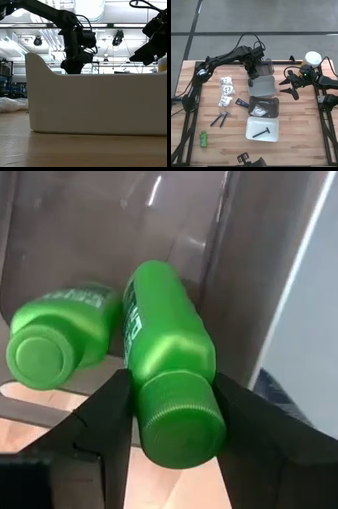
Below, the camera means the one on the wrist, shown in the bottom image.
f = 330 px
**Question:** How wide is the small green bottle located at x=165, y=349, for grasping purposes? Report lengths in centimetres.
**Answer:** ~2.6 cm

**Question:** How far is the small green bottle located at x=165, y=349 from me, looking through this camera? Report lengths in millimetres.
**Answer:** ~97 mm

